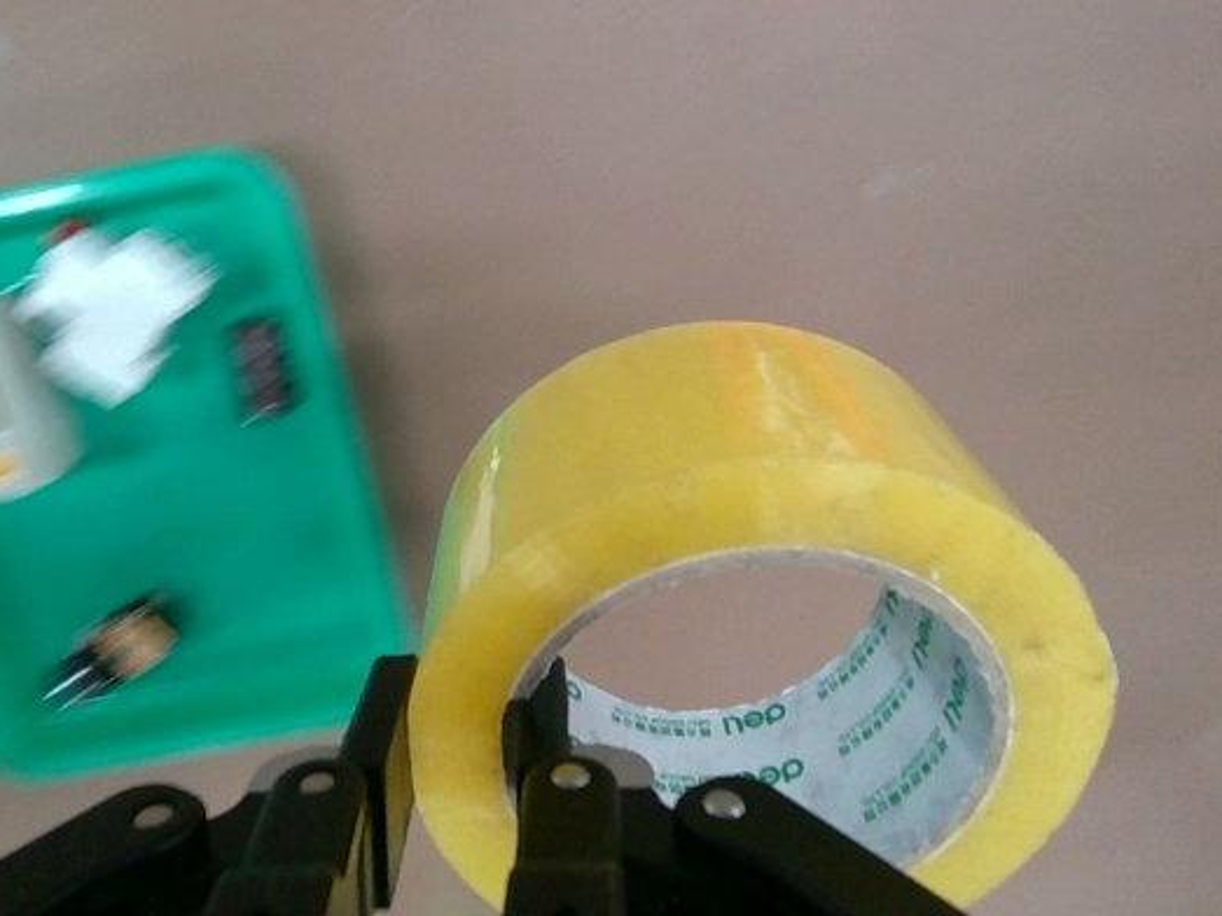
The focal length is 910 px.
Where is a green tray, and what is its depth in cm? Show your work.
Location: (251, 519)
Edges: (21, 190), (167, 756)
Apparent span = √((167 - 21)² + (756 - 190)²) = 585 px
True span ≈ 33.1 cm
Depth = focal length × true span / apparent span = 910 × 33.1 / 585 = 51.5 cm
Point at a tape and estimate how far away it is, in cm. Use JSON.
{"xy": [688, 449], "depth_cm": 12.3}
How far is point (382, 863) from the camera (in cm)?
12.8
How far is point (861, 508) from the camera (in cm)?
12.1
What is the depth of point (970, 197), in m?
0.480
